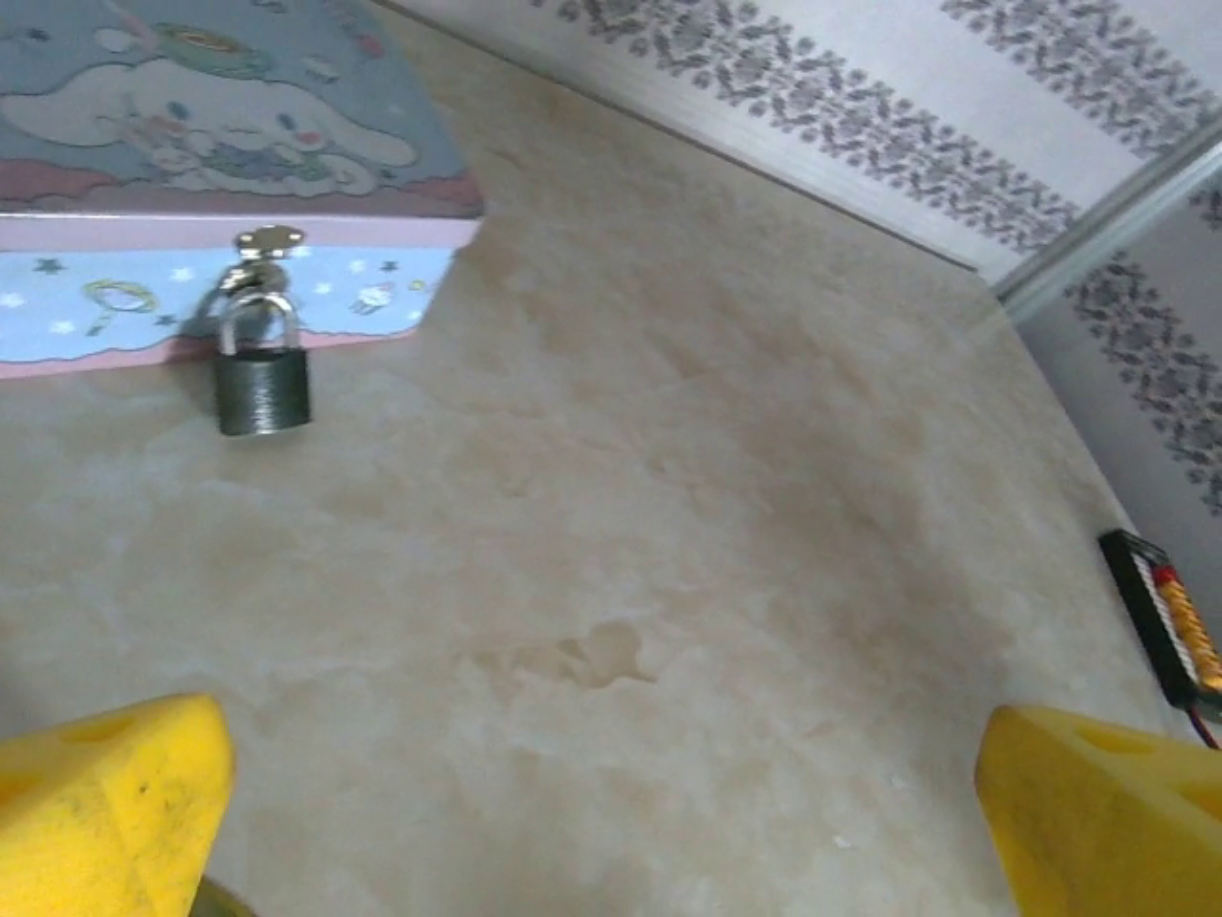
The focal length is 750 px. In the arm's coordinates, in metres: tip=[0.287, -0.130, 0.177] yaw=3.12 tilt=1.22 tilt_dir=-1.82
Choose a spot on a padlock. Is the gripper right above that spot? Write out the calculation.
Padlock: at (260, 383)
Spot straight below the gripper: below the image
Offset right in the image: about -0.055 m
Offset up in the image: about 0.154 m
Image right, in the arm's axes = (cos(yaw), sin(yaw)) = (cos(3.12), sin(3.12)) = (-1.000, 0.022)
Image up, in the arm's axes = (-sin(yaw), cos(yaw)) = (-0.022, -1.000)
Move = offset right * image right + offset up * image up = -0.055 * (-1.000, 0.022) + 0.154 * (-0.022, -1.000) = (0.052, -0.155) m
Goal = tip + move = (0.287, -0.130) + (0.052, -0.155) = (0.339, -0.285) m
Distance to move = sqrt(0.052^2 + (-0.155)^2) = 0.163 m
Lined up (within 0.02 m)? 0.163 >= 0.02, so no
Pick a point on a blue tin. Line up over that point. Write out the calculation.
Blue tin: at (212, 115)
Spot straight below the gripper: below the image
Offset right in the image: about -0.100 m
Offset up in the image: about 0.209 m
Image right, in the arm's axes = (cos(yaw), sin(yaw)) = (cos(3.12), sin(3.12)) = (-1.000, 0.022)
Image up, in the arm's axes = (-sin(yaw), cos(yaw)) = (-0.022, -1.000)
Move = offset right * image right + offset up * image up = -0.100 * (-1.000, 0.022) + 0.209 * (-0.022, -1.000) = (0.095, -0.211) m
Goal = tip + move = (0.287, -0.130) + (0.095, -0.211) = (0.382, -0.341) m
Distance to move = sqrt(0.095^2 + (-0.211)^2) = 0.231 m
Lined up to begin with (within 0.02 m)? 0.231 >= 0.02, so no
